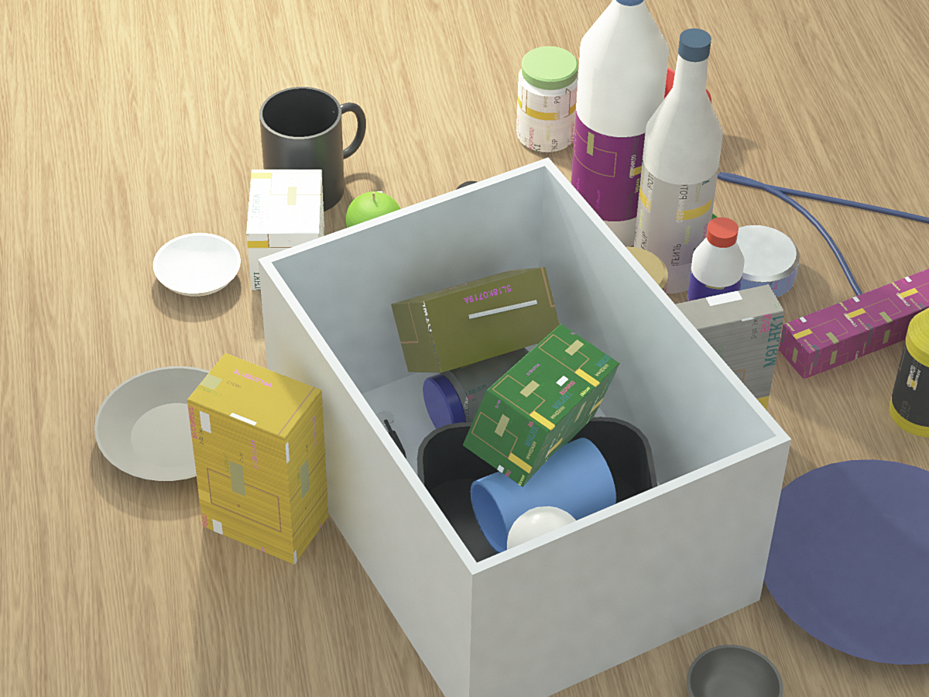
Q: distance between the mug at (x=553, y=485) and the surface at (x=324, y=225)?
Best guess: 0.51 meters.
Which is the more distant of the surface at (x=711, y=91) and the surface at (x=261, y=386)?
The surface at (x=711, y=91) is more distant.
Estimate depth: the mug at (x=553, y=485).
The mug at (x=553, y=485) sits about 1.79 meters away.
Could you estimate how far the surface at (x=324, y=225) is from the camera?
Roughly 2.17 meters.
Compute the norm of the vector from the surface at (x=701, y=348) to the coin at (x=385, y=416).
I get 0.37 meters.
how far away is the coin at (x=385, y=416) from the camera in this shot
Its depth is about 1.98 meters.
Camera-to-surface at (x=701, y=348) range?
The surface at (x=701, y=348) sits about 1.75 meters away.
